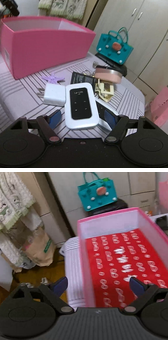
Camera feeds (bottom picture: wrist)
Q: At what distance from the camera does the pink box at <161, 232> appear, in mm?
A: Looks like 215 millimeters.
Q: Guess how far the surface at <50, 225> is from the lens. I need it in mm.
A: The depth is 1233 millimeters.
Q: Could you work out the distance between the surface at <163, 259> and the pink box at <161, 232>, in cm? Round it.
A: roughly 8 centimeters
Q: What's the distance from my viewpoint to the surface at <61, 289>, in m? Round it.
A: About 0.13 meters from the camera.
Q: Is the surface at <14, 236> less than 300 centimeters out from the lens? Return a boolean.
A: True
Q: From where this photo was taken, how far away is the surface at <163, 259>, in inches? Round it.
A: Roughly 9 inches from the viewpoint.
